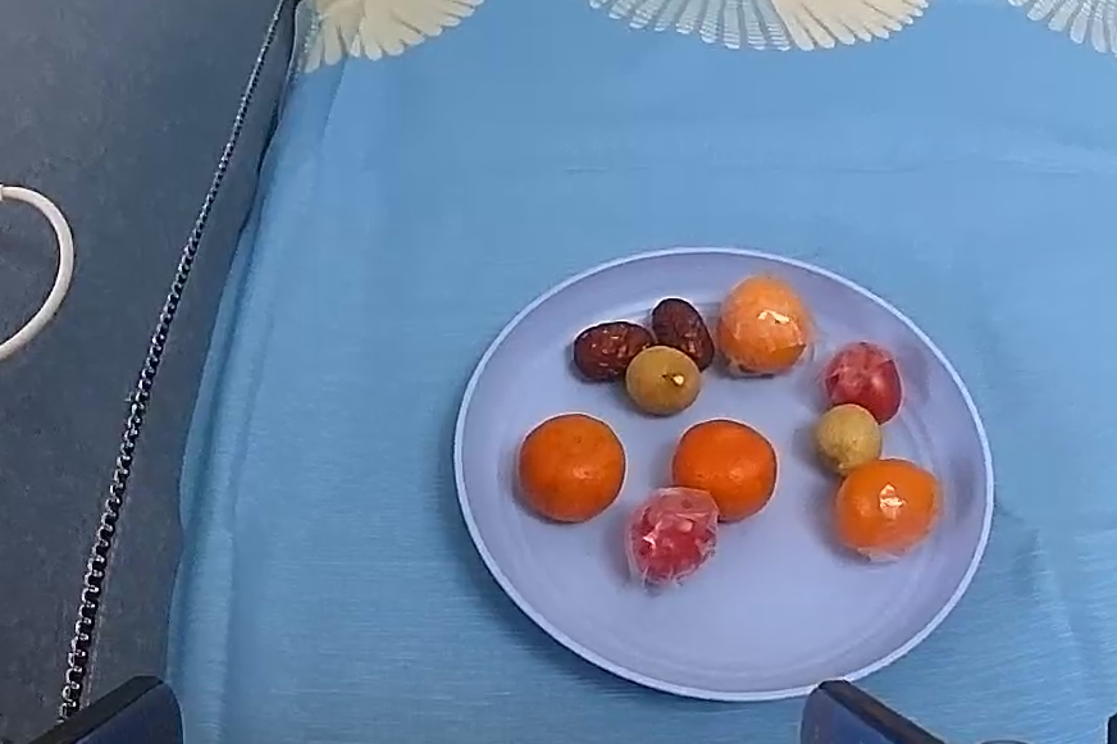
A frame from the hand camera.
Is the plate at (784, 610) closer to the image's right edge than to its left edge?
yes

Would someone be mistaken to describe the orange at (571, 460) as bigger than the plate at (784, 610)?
yes

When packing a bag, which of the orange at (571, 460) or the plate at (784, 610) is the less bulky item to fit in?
the orange

